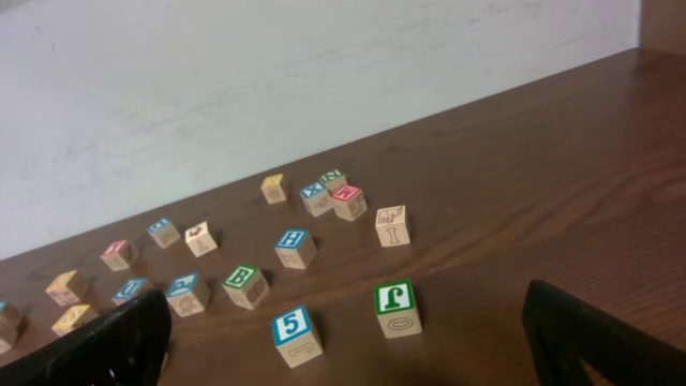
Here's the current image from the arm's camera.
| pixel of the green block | [397, 307] |
